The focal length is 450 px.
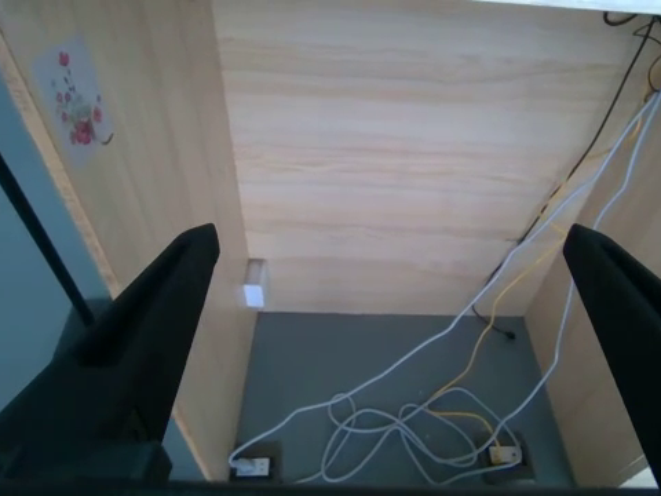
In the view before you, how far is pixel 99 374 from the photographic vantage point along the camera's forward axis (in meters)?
0.084

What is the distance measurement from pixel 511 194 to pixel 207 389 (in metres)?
0.667

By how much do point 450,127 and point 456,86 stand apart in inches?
2.97

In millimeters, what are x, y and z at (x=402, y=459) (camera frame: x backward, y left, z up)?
(-965, -153, -447)

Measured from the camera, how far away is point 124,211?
428 mm

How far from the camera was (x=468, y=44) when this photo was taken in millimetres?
723

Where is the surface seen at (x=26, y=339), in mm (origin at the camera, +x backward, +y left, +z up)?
(-1250, 770, -235)

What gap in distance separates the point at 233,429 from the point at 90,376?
93.5cm

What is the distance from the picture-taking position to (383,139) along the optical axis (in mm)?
840

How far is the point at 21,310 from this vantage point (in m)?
1.328

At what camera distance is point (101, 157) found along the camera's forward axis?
38.2 centimetres

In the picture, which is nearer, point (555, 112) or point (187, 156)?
point (187, 156)

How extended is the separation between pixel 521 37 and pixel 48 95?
25.97 inches

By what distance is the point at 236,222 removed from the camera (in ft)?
2.916

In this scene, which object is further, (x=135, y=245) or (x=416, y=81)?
(x=416, y=81)

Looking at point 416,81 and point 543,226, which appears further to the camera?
point 543,226

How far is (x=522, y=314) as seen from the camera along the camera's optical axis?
1185 mm

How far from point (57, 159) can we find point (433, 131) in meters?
0.636

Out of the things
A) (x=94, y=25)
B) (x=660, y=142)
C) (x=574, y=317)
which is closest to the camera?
(x=94, y=25)

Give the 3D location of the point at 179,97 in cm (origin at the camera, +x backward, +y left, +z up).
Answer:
(-56.7, 17.5, 17.5)

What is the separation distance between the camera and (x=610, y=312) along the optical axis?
10.6cm

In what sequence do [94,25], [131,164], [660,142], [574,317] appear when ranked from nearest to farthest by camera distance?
[94,25], [131,164], [660,142], [574,317]

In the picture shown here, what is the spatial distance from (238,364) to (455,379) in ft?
1.621
